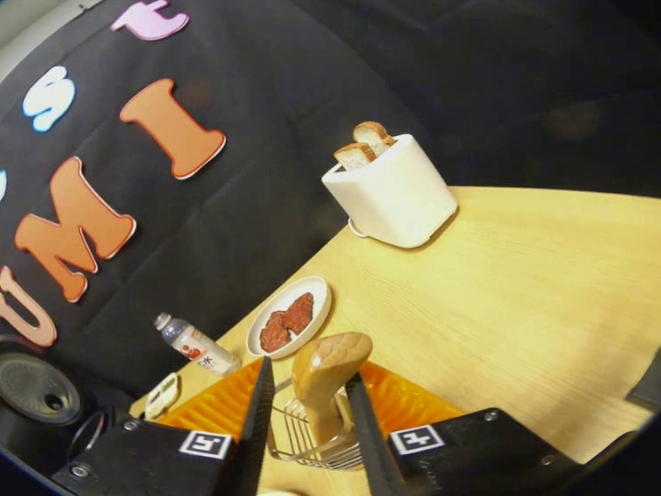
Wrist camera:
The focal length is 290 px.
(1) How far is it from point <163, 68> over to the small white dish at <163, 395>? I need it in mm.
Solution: I'd say 958 mm.
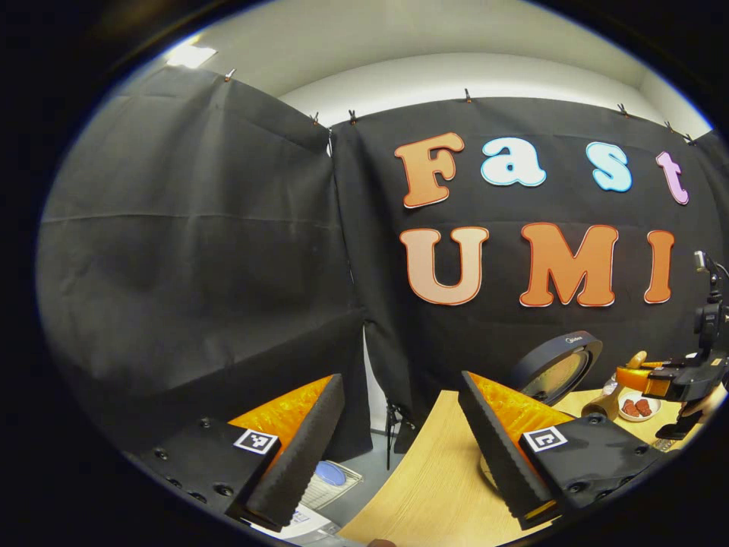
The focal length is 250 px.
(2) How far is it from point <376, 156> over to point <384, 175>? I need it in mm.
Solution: I'd say 110 mm.
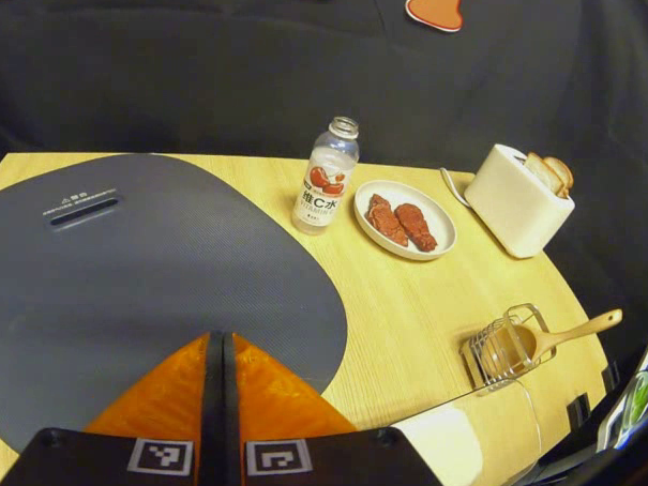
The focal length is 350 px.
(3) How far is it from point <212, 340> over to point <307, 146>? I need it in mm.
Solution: I'd say 602 mm.
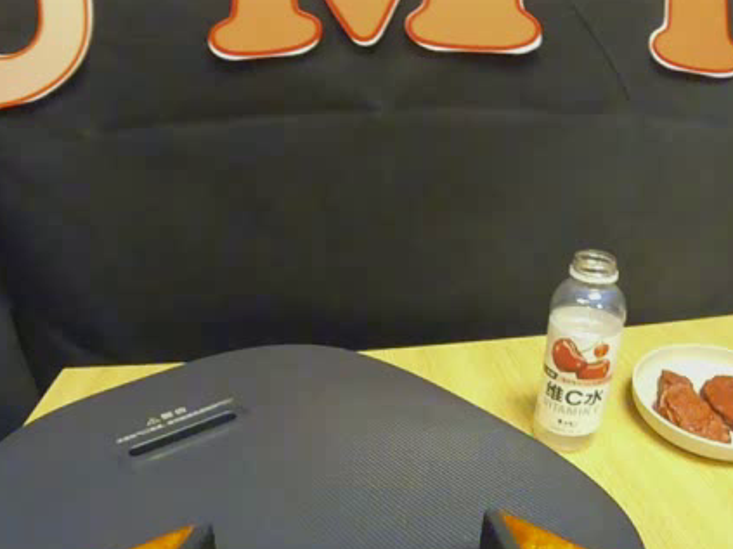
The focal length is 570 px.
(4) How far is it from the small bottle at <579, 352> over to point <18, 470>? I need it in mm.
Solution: I'd say 370 mm.
